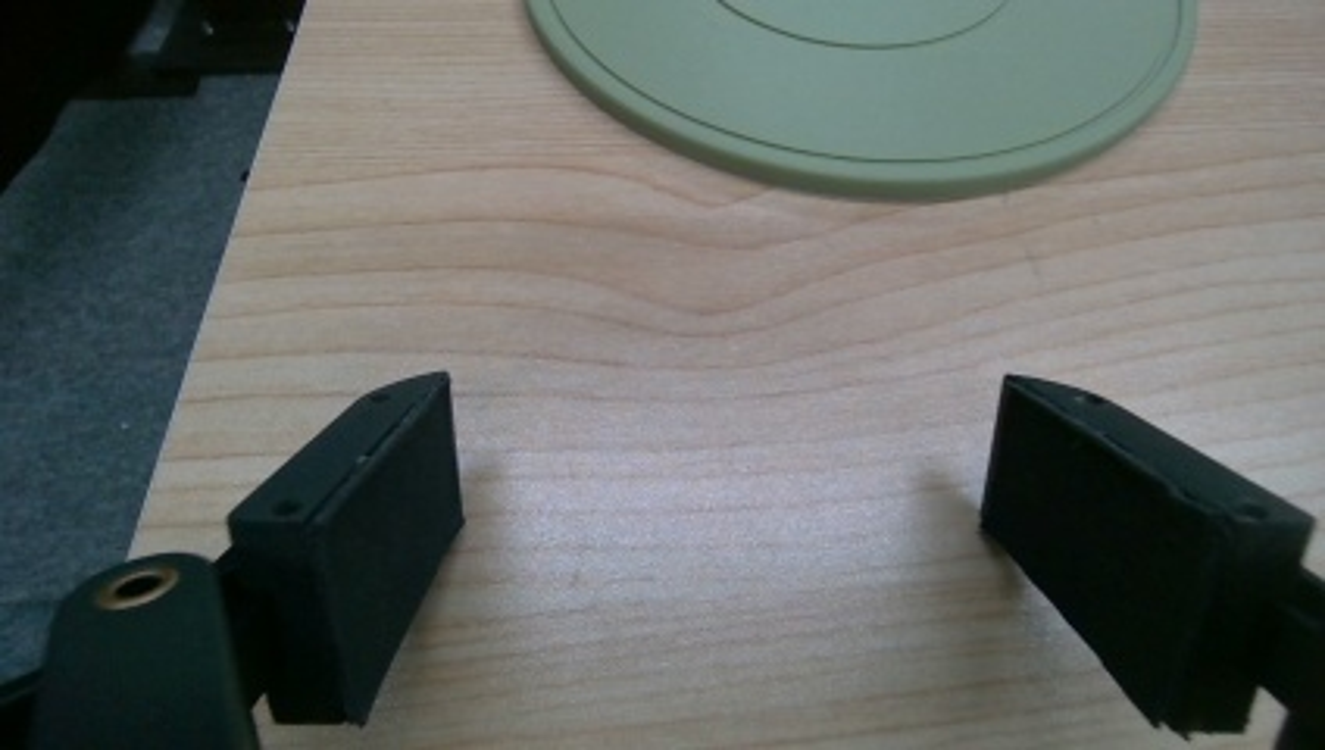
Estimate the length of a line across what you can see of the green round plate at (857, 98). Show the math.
Physical span ≈ 11.8 cm
Opposite edges: (595, 98), (1164, 98)
Span in the image = 1164 - 595 = 569 px
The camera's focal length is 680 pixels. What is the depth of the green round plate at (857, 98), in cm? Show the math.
Distance from the camera = focal length · physical span / span in the image = 680 · 11.8 / 569 = 14.1 cm
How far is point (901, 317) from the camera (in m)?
0.12
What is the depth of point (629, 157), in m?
0.14
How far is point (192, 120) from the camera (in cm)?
102.6
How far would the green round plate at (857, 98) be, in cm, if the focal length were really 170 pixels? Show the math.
Distance from the camera = focal length · physical span / span in the image = 170 · 11.8 / 569 = 3.5 cm
